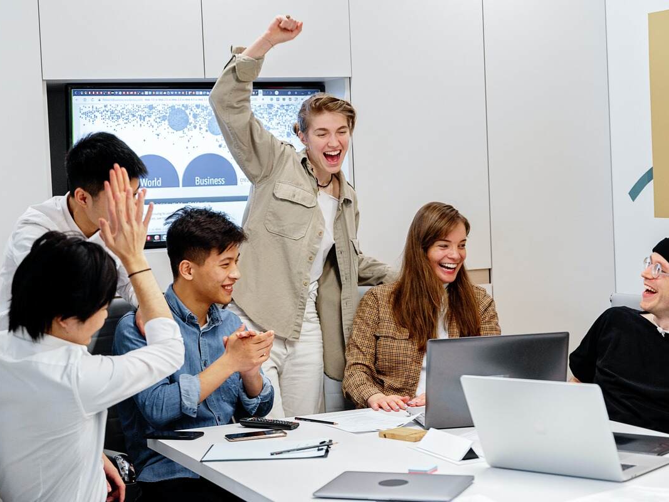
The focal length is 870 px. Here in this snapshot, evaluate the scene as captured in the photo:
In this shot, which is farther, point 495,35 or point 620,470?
point 495,35

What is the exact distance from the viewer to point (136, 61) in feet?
11.9

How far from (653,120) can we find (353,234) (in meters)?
1.80

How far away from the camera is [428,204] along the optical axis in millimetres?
3219

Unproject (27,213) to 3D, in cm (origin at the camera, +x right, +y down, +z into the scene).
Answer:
(-91, -11, 258)

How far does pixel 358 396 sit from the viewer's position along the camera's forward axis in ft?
9.71

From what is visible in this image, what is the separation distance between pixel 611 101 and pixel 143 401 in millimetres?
3118

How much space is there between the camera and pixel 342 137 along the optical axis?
10.6 feet

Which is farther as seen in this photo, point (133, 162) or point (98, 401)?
point (133, 162)

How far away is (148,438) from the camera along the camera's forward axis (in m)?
2.40

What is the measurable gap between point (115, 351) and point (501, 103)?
2.52m

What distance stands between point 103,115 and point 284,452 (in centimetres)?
210

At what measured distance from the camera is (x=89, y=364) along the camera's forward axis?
1855mm

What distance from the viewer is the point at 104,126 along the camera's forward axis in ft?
12.3

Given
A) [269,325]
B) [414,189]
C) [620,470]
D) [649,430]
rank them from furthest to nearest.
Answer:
[414,189]
[269,325]
[649,430]
[620,470]

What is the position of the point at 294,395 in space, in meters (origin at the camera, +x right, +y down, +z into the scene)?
(-0.15, 0.54, 3.24)

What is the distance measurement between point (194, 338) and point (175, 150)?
58.3 inches

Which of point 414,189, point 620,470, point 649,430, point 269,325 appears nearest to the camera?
point 620,470

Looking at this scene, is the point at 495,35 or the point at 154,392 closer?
the point at 154,392

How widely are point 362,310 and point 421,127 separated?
128cm

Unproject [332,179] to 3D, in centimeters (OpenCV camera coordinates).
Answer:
(-1, -28, 343)

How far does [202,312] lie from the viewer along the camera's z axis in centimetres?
264

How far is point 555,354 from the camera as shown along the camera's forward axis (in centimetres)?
237
